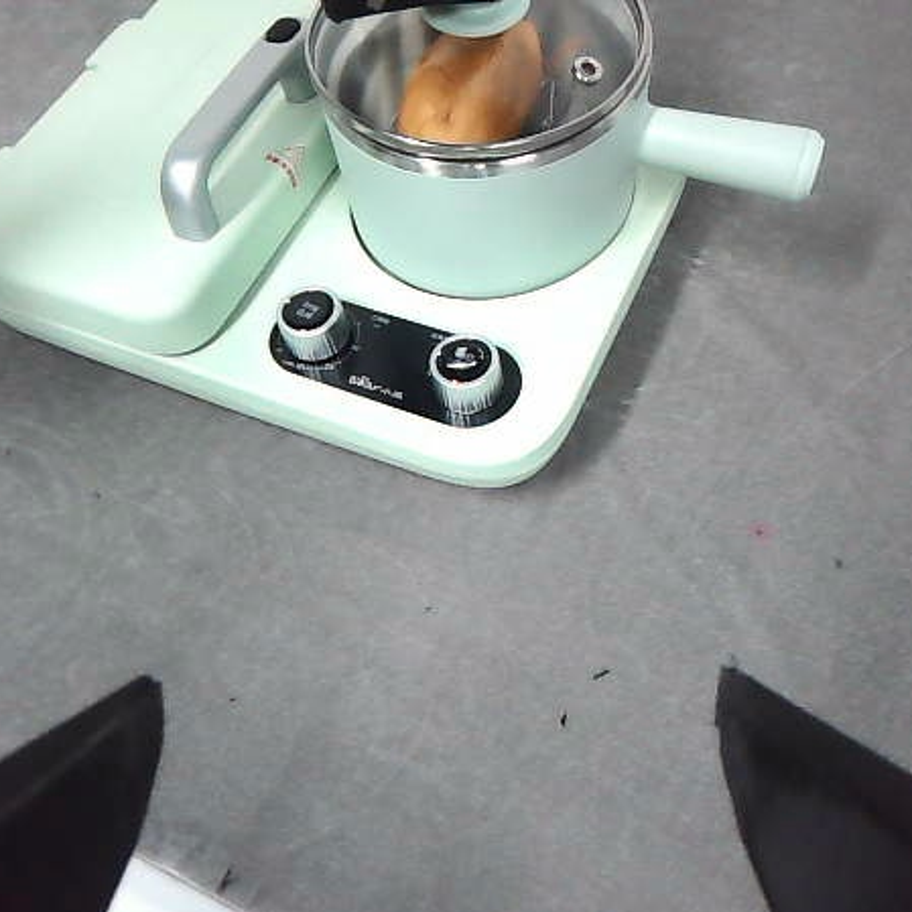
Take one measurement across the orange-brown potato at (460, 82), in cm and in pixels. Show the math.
Physical span ≈ 6.3 cm
Edge pixels: (409, 82), (539, 82)
Span in pixels = 539 - 409 = 130 px
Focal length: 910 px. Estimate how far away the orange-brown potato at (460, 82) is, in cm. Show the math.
Distance = focal length * physical span / span in pixels = 910 * 6.3 / 130 = 44.1 cm
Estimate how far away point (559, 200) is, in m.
0.420
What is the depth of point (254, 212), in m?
0.475
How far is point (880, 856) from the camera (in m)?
0.084
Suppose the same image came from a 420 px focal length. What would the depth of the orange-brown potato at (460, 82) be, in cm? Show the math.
Distance = focal length * physical span / span in pixels = 420 * 6.3 / 130 = 20.4 cm
